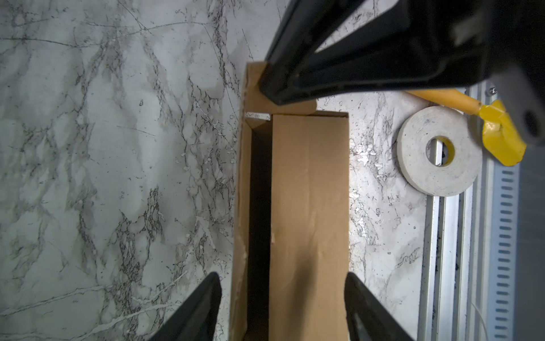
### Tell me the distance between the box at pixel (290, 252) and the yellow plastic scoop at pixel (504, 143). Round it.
34 cm

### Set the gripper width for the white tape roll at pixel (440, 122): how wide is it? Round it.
11 cm

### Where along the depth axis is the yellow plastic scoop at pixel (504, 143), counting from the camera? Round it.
26 cm

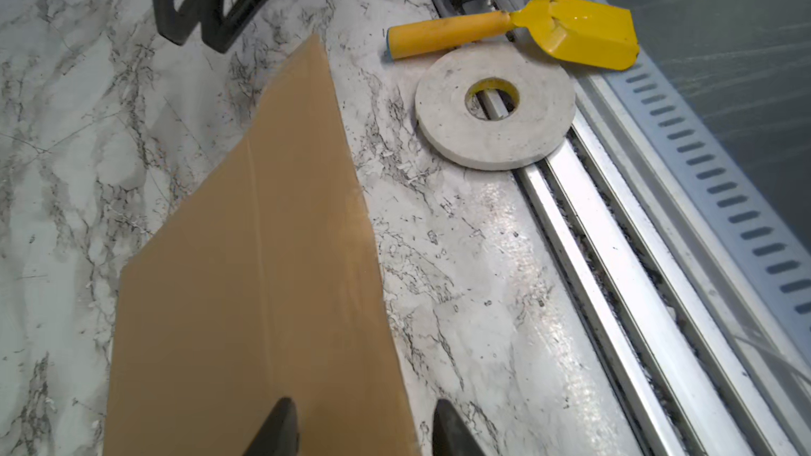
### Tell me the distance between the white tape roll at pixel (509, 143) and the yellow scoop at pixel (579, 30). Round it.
11 cm

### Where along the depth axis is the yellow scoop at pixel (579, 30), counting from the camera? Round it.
28 cm

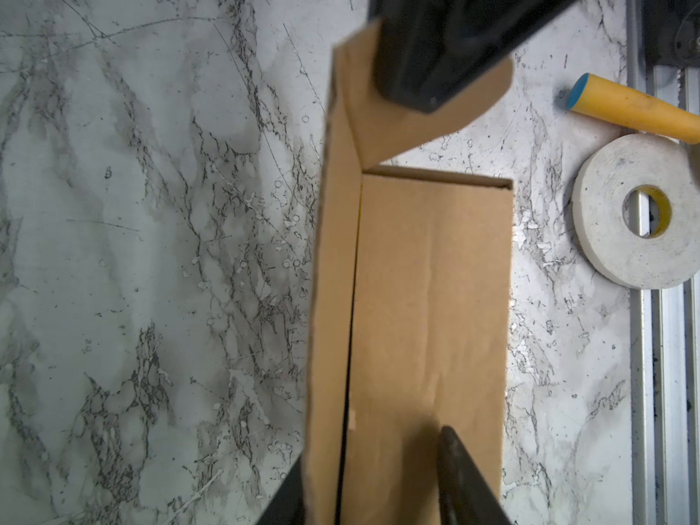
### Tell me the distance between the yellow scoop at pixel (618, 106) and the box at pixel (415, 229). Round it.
25 cm

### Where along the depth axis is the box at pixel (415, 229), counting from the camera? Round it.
10 cm

